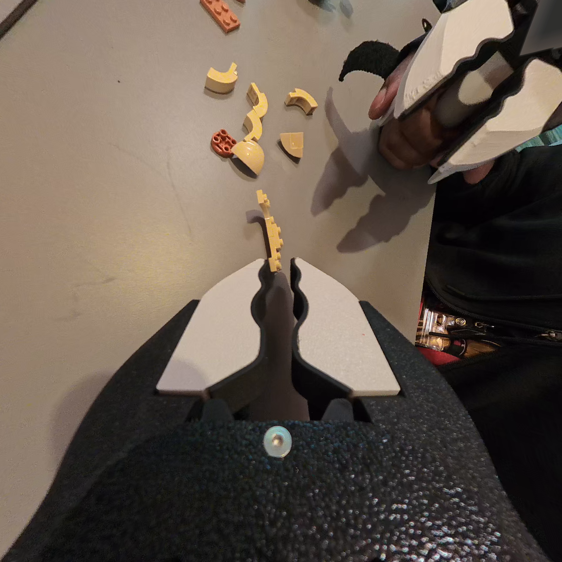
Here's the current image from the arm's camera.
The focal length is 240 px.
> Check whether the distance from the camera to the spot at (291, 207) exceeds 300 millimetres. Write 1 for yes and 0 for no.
0
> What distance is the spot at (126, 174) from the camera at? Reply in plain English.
It's about 123 millimetres away.
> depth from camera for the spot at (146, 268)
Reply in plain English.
Roughly 120 millimetres.
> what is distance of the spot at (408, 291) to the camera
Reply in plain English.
I'd estimate 218 millimetres.
